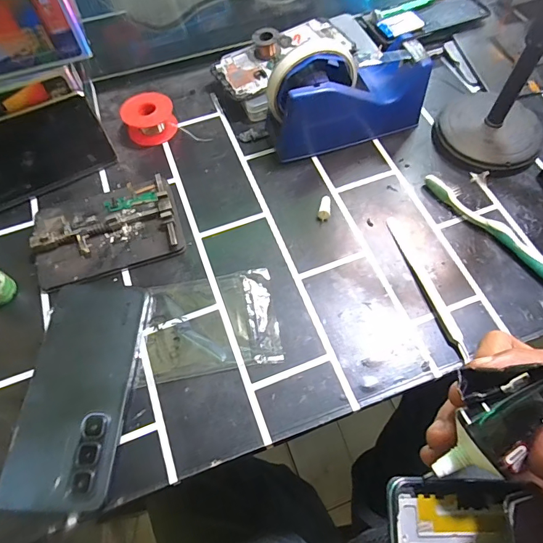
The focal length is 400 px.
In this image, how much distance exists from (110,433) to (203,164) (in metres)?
0.267

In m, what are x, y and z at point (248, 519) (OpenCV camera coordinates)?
(-0.030, 0.320, 0.508)

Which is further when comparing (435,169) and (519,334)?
(435,169)

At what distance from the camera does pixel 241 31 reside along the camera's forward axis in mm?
509

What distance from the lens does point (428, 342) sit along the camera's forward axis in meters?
0.319

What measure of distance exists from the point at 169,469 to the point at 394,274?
9.31 inches

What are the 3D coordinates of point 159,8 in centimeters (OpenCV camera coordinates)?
(-11.8, -27.9, 42.6)

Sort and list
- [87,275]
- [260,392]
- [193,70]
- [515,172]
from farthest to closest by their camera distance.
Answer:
[193,70]
[515,172]
[87,275]
[260,392]

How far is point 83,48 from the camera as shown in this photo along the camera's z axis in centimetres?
34.6

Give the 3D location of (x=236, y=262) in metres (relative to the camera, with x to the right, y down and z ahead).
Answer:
(-0.032, -0.008, 0.362)

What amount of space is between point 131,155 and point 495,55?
44.1cm

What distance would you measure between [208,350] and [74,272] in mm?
141

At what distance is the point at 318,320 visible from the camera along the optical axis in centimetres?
33.2

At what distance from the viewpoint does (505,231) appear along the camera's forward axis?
35.0 cm

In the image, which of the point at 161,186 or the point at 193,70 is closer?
the point at 161,186

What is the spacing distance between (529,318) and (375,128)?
245 millimetres

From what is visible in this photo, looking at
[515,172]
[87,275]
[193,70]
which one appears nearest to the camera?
[87,275]

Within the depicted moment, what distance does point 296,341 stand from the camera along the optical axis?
0.323 metres

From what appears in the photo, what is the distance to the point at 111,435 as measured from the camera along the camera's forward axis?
28.9cm

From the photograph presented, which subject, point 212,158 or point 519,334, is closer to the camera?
point 519,334

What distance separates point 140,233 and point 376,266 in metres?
0.220

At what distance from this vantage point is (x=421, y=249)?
35.7 centimetres

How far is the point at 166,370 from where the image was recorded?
1.042 ft
